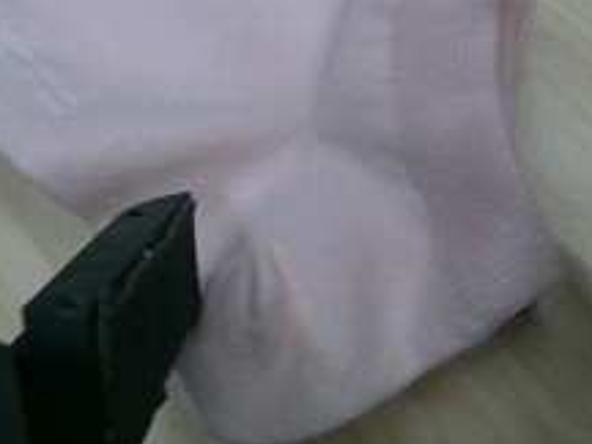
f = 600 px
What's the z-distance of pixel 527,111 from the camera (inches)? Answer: 4.6 inches
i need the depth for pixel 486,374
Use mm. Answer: 106 millimetres
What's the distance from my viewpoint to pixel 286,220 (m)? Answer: 0.097 metres
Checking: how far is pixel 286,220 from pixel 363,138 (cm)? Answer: 2.2 centimetres
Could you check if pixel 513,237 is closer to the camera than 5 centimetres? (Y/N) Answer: N
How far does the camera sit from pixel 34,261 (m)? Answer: 0.128 metres
